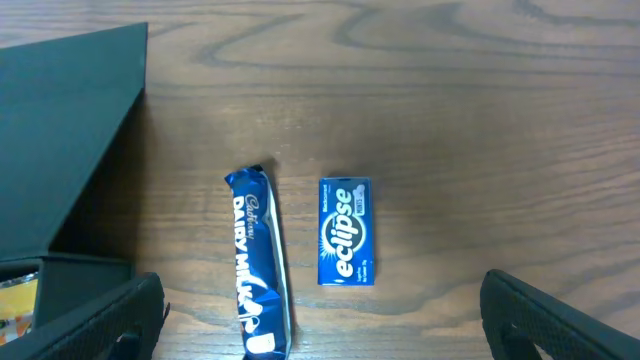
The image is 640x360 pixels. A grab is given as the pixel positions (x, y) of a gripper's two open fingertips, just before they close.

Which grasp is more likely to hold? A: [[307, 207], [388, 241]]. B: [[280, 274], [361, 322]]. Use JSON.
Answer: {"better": "A", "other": "slips"}

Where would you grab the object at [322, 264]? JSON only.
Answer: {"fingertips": [[306, 232], [386, 231]]}

